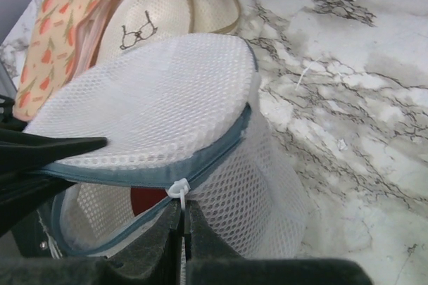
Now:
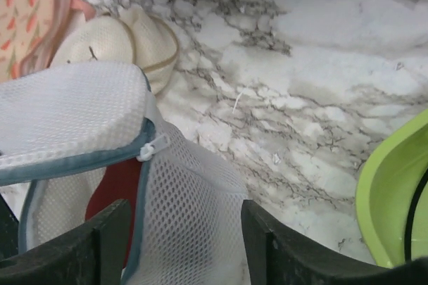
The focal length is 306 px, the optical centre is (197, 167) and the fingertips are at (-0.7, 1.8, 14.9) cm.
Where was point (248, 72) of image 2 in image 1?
[319, 44]
